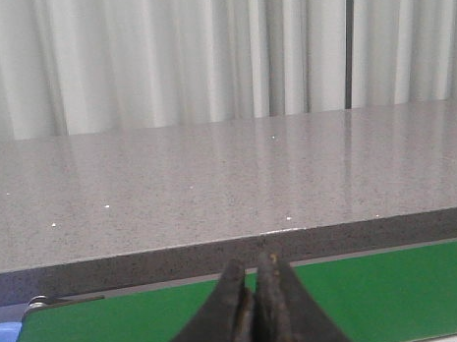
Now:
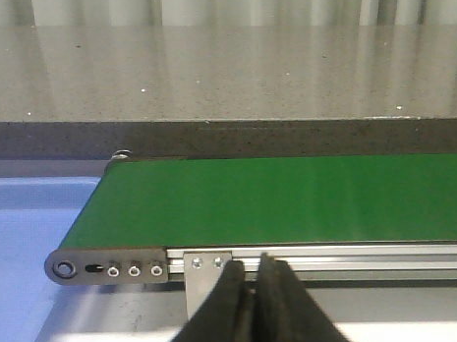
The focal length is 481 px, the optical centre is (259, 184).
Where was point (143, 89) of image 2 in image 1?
[54, 224]
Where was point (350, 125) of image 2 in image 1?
[248, 241]
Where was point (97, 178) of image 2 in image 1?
[15, 324]
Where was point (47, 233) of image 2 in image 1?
out of view
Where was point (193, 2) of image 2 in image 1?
[96, 111]
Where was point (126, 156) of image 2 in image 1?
[42, 304]
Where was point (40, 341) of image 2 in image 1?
out of view
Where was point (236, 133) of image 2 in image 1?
[147, 262]
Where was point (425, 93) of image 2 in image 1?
[310, 199]
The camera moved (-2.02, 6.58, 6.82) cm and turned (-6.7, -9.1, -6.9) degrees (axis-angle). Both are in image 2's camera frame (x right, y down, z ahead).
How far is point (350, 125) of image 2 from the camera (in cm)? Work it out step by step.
In image 1: (248, 241)
Lens distortion: small
Without the rotation = (248, 241) rotated by (6.7, 9.1, 6.9) degrees = (321, 188)
Disparity in y = 188 - 125 = 63 px
Pixels from centre = 188 - 184 = 4 px
Depth = (focal length * move down - pixels from centre * move ahead) / disparity = (481 * 6.58 - 4 * 6.82) / 63 = (3164.98 - 27.28) / 63 = 3137.7 / 63 = 49.8 cm
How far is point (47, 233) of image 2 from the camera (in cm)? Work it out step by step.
In image 1: out of view, so can't triangulate
Depth ~ 47.0 cm
